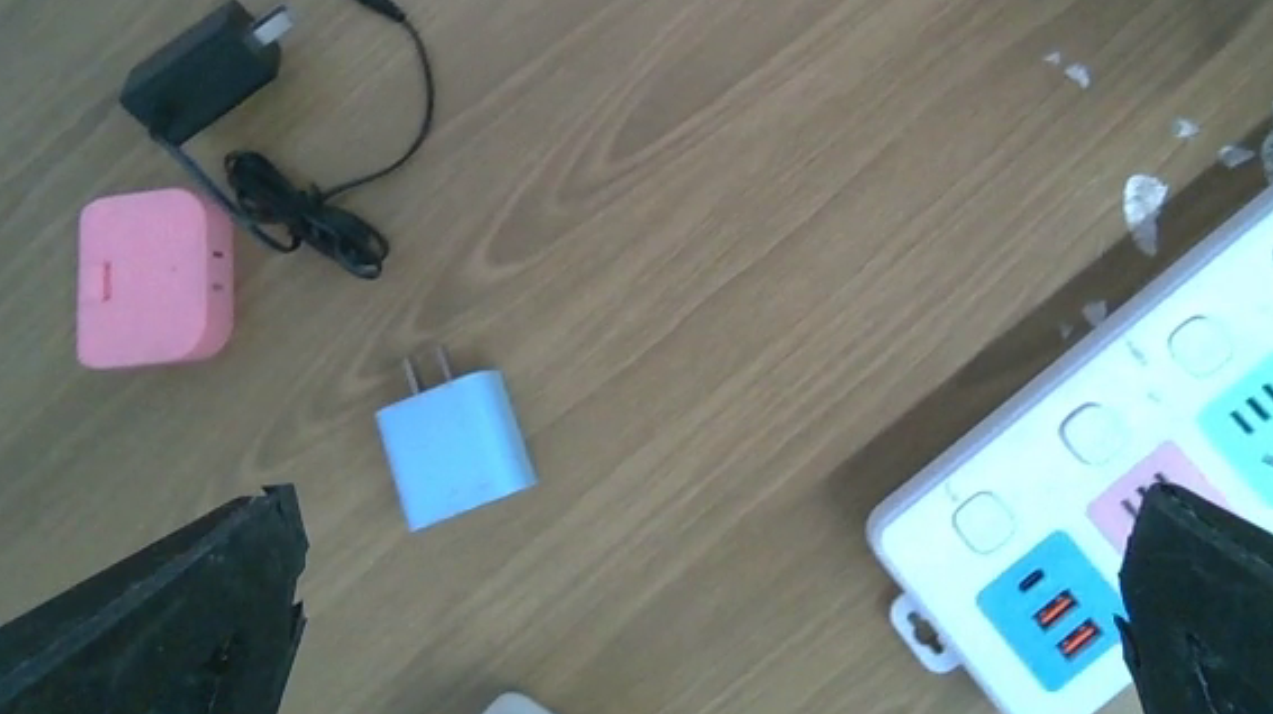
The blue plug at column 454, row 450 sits 29.0 cm from the camera.
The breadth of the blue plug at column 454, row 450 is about 4.4 cm.
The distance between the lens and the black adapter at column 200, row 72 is 31.6 cm.
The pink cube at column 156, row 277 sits 32.4 cm from the camera.
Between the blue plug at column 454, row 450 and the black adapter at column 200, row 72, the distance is 16.6 cm.
